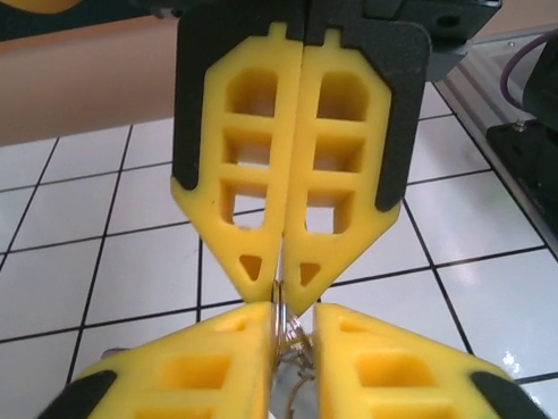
By how much, and which way, is the white tile at (x=527, y=320) off to the side of the gripper in meters?
Answer: Right: 0.177 m.
Measured only along the gripper's pointing direction, how far away from the fingertips is the white tile at (x=527, y=320) in meters?
Answer: 0.177 m.
